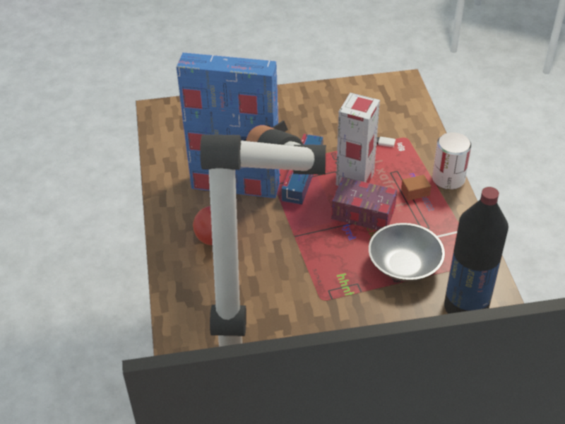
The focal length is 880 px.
The bottle located at (x=477, y=254) has a depth from the camera of 5.1 feet.
Point (x=357, y=176) has a depth from the camera of 6.3 feet.
The box located at (x=357, y=138) has a depth from the camera of 6.1 feet.
Point (x=537, y=69) has a depth from the camera of 11.5 feet.
